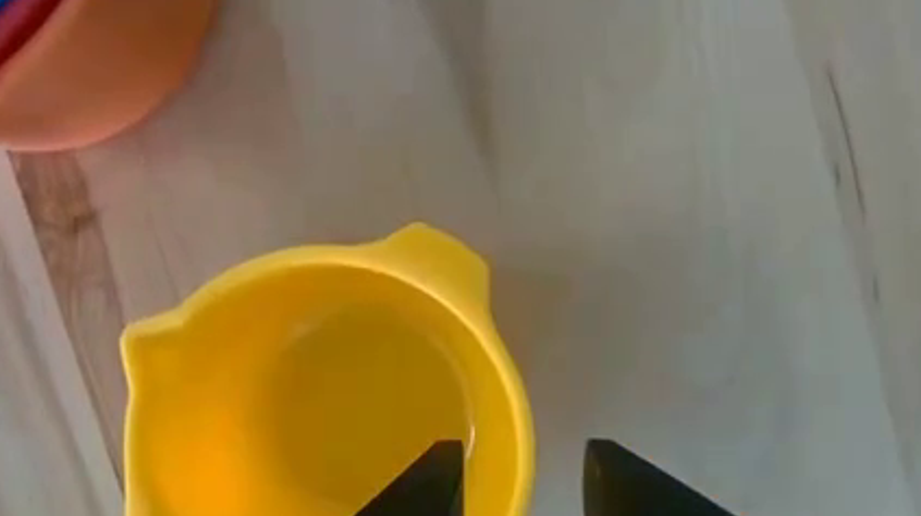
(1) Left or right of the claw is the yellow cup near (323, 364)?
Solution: It's left for the yellow cup near (323, 364).
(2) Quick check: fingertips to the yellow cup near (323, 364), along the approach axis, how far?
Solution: 2.0 inches or so.
